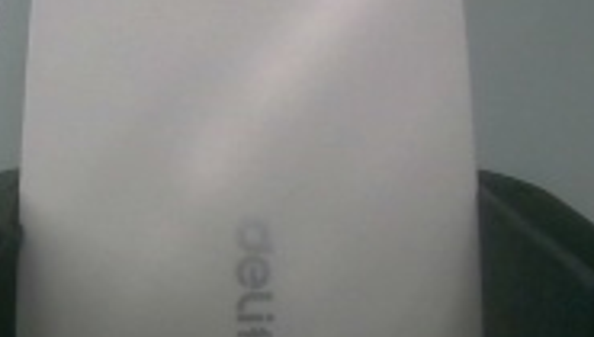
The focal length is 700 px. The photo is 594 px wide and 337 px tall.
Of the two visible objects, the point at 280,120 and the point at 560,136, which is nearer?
the point at 280,120

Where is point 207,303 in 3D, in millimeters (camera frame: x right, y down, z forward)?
(-11, 17, 86)

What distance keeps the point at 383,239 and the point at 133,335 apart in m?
0.034

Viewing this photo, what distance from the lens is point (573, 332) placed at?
0.078 metres

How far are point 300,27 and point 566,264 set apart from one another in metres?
0.043

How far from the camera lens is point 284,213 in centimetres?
8.9

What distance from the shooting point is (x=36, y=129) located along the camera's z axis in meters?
0.087

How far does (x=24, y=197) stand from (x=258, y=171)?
1.19 inches

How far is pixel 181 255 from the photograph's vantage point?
86 millimetres

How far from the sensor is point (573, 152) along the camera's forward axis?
18.4 cm

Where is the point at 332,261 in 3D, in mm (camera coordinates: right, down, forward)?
(4, 12, 90)

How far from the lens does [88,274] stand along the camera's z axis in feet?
0.278

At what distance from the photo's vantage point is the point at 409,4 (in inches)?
3.89

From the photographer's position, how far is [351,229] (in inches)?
3.58

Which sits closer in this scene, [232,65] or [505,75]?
[232,65]

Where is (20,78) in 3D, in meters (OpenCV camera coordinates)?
(-0.038, -0.012, 0.091)

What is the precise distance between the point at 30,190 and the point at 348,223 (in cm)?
4.1

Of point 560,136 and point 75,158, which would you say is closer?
point 75,158

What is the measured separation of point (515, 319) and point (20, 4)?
0.076 metres

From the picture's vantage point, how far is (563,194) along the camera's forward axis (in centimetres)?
18.0
